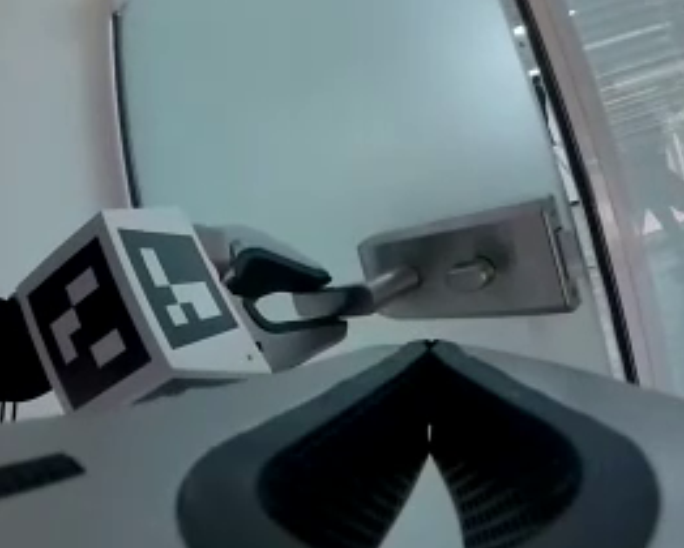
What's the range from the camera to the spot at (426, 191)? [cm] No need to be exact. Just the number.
60
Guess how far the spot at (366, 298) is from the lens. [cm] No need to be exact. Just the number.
27
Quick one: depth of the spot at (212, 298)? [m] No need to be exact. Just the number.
0.18
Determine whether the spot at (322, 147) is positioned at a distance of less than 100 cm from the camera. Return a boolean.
true
